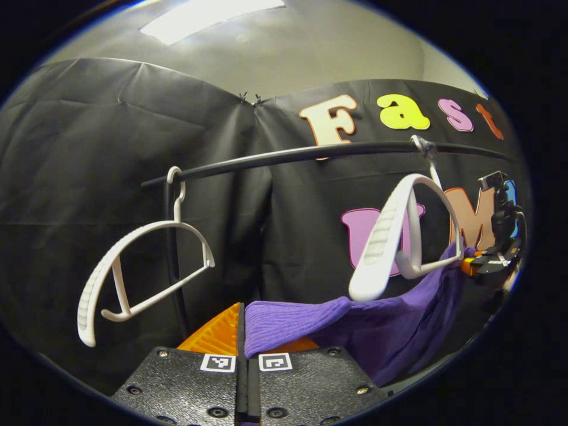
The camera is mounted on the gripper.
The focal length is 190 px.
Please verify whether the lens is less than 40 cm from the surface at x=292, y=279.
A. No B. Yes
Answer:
A.
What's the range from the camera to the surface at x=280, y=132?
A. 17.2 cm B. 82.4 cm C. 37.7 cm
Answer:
B.
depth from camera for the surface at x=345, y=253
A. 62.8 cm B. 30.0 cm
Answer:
A.
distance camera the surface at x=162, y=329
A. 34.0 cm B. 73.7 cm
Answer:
A.
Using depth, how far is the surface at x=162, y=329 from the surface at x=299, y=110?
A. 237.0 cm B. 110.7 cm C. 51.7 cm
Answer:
B.
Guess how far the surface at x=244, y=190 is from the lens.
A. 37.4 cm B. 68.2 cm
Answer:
B.
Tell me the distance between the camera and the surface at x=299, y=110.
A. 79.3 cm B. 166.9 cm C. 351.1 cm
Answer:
A.
